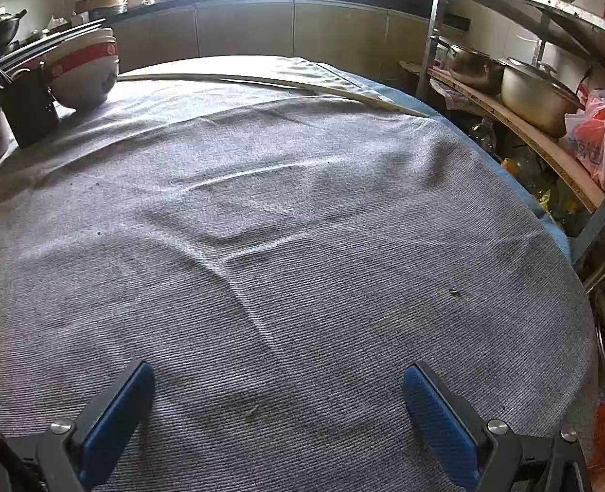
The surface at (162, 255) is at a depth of 0.139 metres.
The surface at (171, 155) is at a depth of 0.204 metres.
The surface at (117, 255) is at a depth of 0.137 metres.
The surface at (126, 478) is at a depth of 0.069 metres.
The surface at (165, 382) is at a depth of 0.098 metres.
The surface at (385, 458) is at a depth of 0.086 metres.
